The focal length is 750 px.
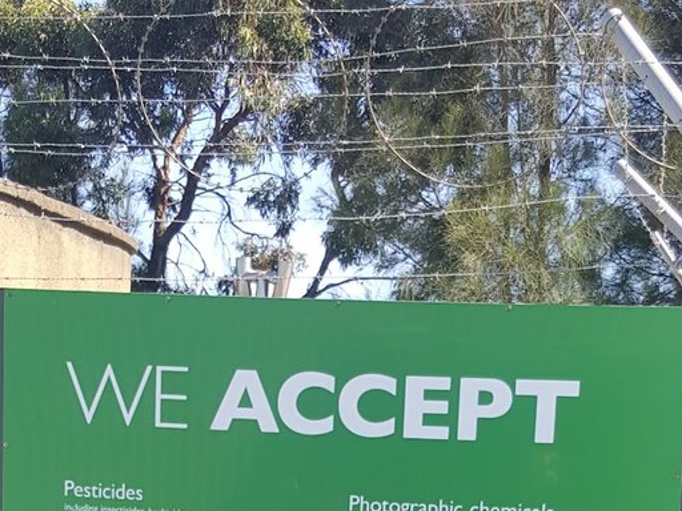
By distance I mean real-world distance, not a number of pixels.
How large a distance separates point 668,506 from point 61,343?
1.47 meters

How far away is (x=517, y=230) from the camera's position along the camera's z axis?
6.54 m

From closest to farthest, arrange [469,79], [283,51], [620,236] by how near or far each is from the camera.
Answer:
[620,236], [469,79], [283,51]

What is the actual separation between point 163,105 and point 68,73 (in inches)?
69.1

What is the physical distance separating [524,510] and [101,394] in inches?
40.5

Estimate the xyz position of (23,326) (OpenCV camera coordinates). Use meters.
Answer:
(-0.77, 0.17, 1.83)

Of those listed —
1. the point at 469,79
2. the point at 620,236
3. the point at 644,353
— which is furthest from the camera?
the point at 469,79

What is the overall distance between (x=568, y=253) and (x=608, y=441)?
512 centimetres

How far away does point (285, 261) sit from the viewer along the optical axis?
3.00 meters

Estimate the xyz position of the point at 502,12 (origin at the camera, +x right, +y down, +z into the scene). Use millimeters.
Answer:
(1627, -2443, 7473)

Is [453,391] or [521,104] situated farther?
[521,104]

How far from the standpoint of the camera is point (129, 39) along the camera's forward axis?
1047 cm

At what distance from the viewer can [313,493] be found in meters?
1.76

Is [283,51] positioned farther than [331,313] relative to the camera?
Yes

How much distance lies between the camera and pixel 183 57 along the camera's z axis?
10.4m

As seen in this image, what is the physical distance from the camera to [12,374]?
1.83 metres

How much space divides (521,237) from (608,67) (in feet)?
8.90

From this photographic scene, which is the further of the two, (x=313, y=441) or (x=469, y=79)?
(x=469, y=79)

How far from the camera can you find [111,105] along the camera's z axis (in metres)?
10.6

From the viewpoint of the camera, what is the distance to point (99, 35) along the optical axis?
1039cm

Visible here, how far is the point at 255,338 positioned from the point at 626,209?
243 inches

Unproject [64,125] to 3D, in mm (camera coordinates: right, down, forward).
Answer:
(-4011, -1887, 10994)

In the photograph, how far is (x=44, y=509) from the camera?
5.97 feet
